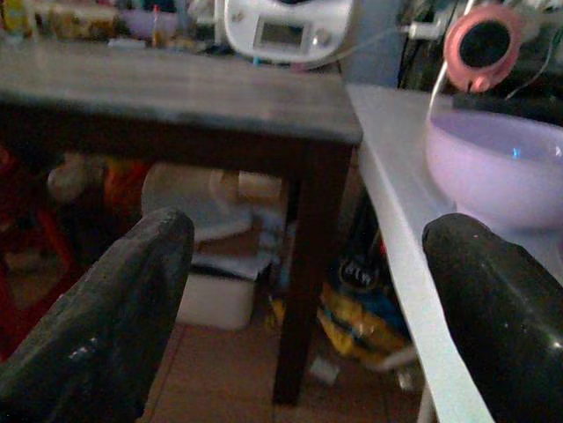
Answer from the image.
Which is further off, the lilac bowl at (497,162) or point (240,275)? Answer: Point (240,275), I'd say.
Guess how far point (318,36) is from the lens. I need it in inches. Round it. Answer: Point (318,36) sits about 31 in away.
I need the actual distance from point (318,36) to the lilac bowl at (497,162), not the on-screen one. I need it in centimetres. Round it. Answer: Roughly 65 cm in a straight line.
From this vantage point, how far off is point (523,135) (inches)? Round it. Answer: It's roughly 12 in from the lens.
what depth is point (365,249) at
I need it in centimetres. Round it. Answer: Around 100 cm.
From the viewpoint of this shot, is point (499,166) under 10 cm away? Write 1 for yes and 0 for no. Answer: 0
